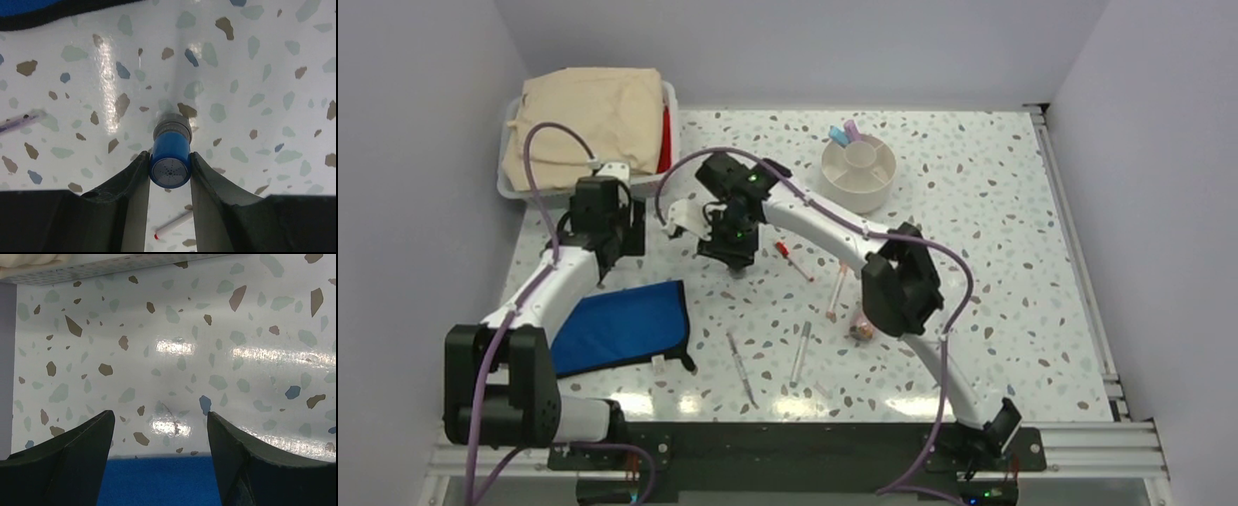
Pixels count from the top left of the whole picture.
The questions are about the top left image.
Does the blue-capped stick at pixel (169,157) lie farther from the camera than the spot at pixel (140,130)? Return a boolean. false
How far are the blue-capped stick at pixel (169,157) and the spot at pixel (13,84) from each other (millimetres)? 154 mm
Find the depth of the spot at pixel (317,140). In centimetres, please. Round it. 20 cm
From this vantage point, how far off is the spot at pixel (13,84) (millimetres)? 175 mm
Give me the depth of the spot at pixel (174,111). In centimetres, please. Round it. 19 cm
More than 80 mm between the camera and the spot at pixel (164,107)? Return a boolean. true
